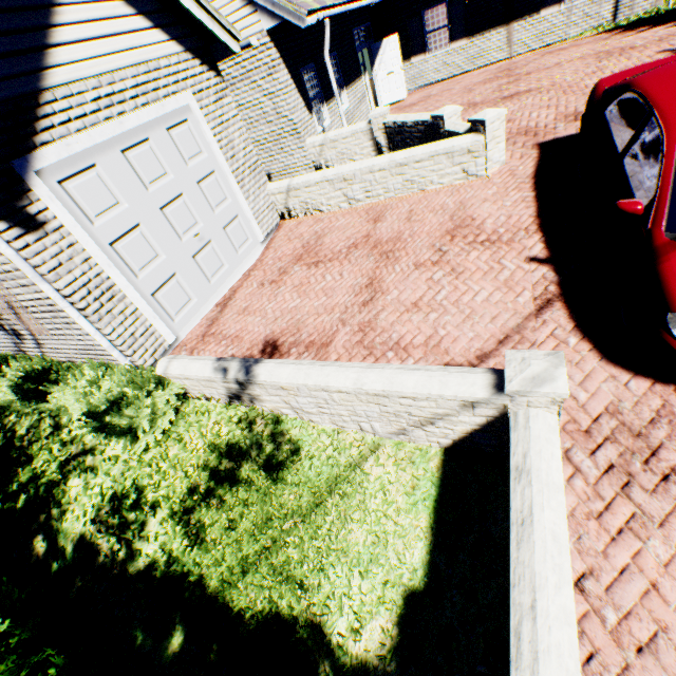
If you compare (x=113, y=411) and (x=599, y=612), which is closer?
(x=599, y=612)

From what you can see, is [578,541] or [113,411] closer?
[578,541]

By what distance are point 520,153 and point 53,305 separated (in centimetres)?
829

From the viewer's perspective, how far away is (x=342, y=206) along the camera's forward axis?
25.4 feet

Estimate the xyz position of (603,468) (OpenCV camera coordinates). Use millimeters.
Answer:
(2617, 1285, 3330)

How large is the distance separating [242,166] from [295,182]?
1171 mm

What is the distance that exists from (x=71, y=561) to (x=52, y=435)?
2.10 meters

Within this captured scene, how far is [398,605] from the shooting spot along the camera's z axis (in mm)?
3219

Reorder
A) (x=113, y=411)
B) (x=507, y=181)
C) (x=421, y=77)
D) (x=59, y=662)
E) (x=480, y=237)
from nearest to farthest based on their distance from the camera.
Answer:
(x=59, y=662)
(x=113, y=411)
(x=480, y=237)
(x=507, y=181)
(x=421, y=77)

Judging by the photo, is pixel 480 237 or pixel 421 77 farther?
pixel 421 77

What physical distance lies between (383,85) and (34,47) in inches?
561

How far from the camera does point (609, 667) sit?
2580 millimetres

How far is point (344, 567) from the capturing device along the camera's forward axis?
3.54 m

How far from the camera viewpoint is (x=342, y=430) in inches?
177

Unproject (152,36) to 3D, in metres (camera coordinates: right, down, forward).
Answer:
(-2.99, -4.87, 5.46)

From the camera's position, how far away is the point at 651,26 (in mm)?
10039

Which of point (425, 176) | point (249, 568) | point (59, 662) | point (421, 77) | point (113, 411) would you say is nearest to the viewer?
point (59, 662)

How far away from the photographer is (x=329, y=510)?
383cm

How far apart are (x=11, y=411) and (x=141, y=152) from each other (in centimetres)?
532

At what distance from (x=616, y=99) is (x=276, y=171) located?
8.38m

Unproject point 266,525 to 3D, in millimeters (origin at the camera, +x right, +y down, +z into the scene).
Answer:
(-833, 2189, 3947)

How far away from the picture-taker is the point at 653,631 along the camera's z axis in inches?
103

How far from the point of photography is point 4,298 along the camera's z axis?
5129 mm
